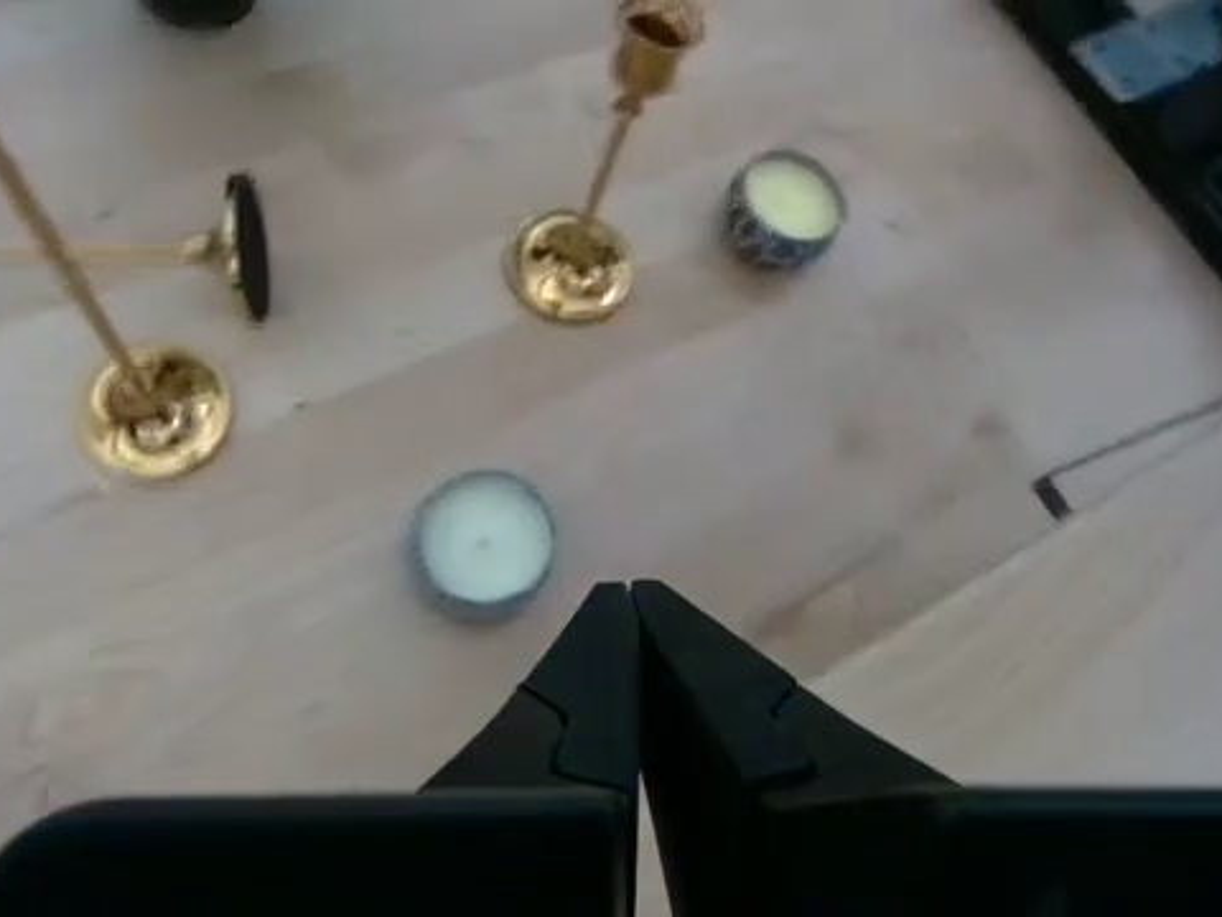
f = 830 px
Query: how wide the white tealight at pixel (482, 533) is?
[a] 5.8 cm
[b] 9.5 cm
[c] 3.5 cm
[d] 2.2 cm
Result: a
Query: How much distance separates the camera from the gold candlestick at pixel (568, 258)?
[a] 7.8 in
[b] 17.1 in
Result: b
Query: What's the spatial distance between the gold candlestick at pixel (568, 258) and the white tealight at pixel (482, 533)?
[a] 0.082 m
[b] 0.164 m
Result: b
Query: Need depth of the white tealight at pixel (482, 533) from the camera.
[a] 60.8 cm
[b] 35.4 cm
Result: b
